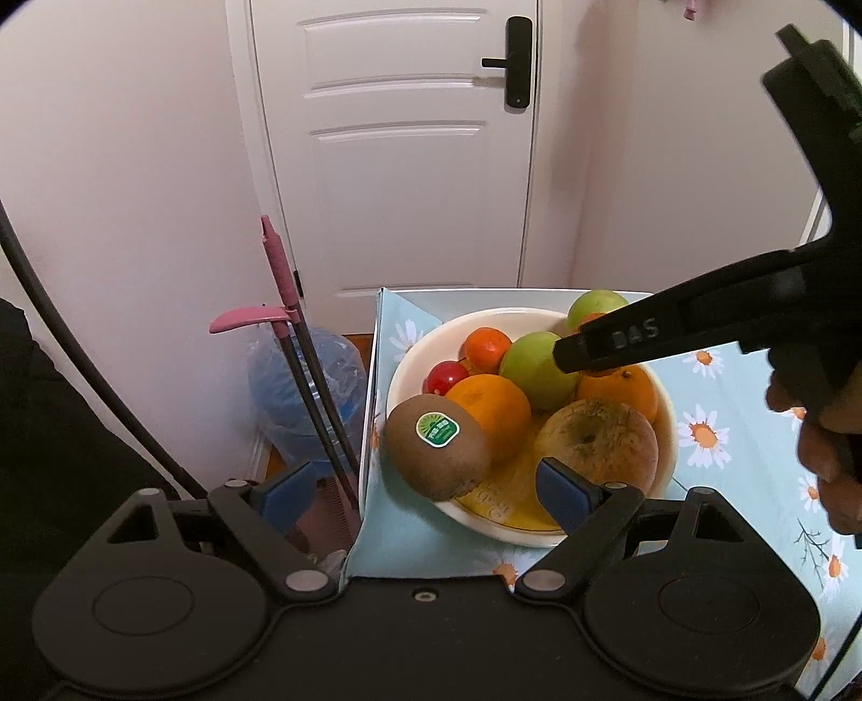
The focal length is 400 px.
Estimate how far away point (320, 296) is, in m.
1.388
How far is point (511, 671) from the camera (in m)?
0.042
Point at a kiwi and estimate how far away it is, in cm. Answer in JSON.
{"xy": [435, 444], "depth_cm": 19.7}
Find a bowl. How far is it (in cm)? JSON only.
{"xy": [516, 322], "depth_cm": 32.9}
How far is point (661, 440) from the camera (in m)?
0.239
